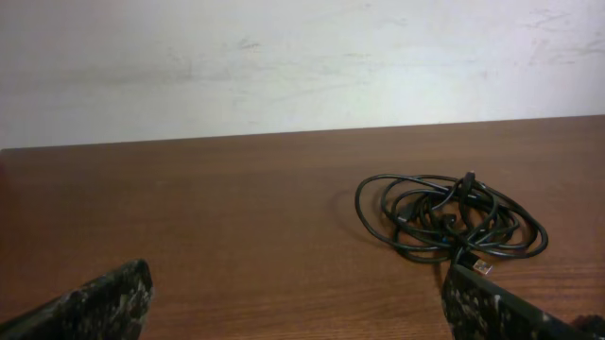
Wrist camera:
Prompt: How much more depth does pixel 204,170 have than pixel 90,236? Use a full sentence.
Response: From the camera, pixel 204,170 is more distant than pixel 90,236 by 132 millimetres.

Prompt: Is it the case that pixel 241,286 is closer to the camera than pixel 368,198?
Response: yes

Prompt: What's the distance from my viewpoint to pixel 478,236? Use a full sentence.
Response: Pixel 478,236 lies at roughly 330 millimetres from the camera.

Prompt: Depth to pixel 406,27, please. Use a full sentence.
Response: The picture puts pixel 406,27 at a depth of 545 millimetres.

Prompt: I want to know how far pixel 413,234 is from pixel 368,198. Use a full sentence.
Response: Between pixel 413,234 and pixel 368,198, the distance is 90 millimetres.

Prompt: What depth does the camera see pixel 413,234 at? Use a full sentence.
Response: Measured from the camera, pixel 413,234 is 348 millimetres away.

